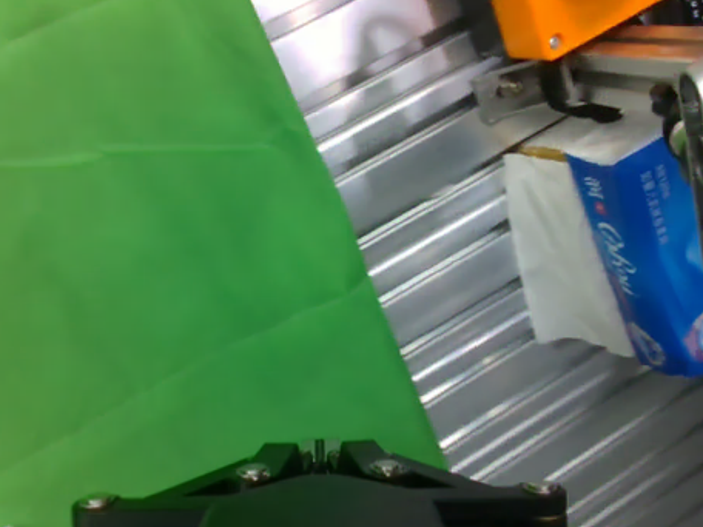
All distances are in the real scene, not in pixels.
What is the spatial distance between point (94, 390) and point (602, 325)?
11.29 inches

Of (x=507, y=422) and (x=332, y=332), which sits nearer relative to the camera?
(x=332, y=332)

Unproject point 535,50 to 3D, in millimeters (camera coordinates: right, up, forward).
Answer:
(85, 98, 323)

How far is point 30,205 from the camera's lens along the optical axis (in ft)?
1.029

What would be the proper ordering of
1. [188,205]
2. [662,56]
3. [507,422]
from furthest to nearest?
[507,422], [188,205], [662,56]

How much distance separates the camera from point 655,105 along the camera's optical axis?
27.6 centimetres

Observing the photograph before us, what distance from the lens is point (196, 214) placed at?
0.342m

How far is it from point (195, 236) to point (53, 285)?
70 millimetres

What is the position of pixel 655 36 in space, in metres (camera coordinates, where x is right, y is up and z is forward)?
(0.136, 0.102, 0.316)

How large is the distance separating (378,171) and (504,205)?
85 mm

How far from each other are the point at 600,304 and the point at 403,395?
0.410 feet

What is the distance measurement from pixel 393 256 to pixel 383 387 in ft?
0.256

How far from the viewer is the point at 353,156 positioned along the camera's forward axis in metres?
0.366

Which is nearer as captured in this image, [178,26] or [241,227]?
[178,26]

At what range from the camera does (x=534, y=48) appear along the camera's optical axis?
323mm

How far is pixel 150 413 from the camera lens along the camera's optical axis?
36.6 cm

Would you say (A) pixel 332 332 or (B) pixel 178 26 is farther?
(A) pixel 332 332

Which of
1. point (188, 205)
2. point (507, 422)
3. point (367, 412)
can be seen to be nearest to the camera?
point (188, 205)

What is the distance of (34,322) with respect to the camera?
33.1cm

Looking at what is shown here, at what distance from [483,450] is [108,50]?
332mm

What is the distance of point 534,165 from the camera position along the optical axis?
1.267 ft

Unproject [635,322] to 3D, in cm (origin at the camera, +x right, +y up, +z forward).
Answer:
(15.4, -3.2, 38.3)

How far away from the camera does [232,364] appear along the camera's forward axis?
37.3cm
